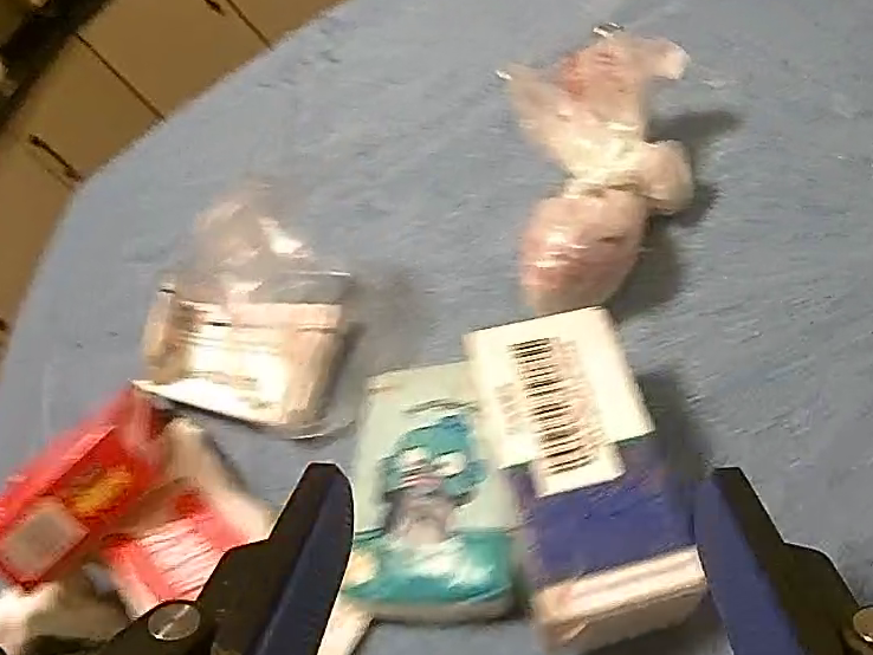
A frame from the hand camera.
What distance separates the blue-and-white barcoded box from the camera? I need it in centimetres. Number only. 14.4
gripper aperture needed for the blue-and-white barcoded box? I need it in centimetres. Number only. 3.4
